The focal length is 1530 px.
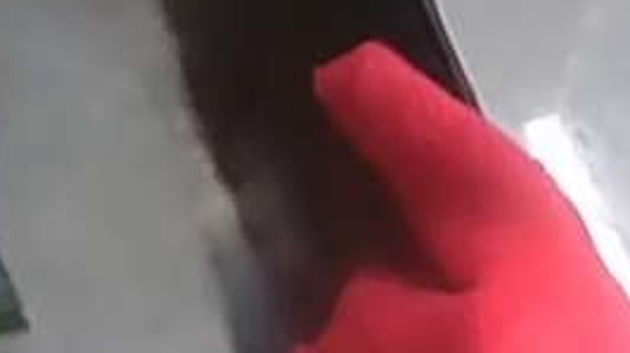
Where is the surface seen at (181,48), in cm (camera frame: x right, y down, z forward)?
(-3.8, -3.7, 43.6)

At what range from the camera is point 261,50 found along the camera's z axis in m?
0.43

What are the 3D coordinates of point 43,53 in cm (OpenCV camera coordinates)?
(-7.8, -3.5, 43.3)

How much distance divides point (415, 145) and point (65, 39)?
159 millimetres

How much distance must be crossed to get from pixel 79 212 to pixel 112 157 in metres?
0.02

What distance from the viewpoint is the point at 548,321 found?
258 mm

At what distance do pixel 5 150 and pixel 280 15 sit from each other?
8.7 cm

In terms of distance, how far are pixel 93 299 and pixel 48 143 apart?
48 millimetres

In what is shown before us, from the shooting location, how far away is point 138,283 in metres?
0.41

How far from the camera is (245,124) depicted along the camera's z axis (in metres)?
0.42

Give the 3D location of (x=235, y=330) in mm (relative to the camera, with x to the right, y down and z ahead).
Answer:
(-21, 40, 401)

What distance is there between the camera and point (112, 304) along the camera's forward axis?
404 mm

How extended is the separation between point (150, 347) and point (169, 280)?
19 mm

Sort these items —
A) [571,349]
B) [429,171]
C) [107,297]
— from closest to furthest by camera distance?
1. [571,349]
2. [429,171]
3. [107,297]

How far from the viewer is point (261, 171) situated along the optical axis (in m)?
0.42

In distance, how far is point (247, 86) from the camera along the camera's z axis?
1.404 ft

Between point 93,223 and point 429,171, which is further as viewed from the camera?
point 93,223

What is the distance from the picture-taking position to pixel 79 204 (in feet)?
1.37

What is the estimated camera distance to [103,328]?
1.316 ft

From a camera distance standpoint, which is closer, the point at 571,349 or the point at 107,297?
the point at 571,349

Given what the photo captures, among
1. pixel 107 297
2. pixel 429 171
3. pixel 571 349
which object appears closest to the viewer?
pixel 571 349

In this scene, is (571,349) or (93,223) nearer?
(571,349)

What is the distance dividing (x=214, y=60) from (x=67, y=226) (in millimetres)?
64
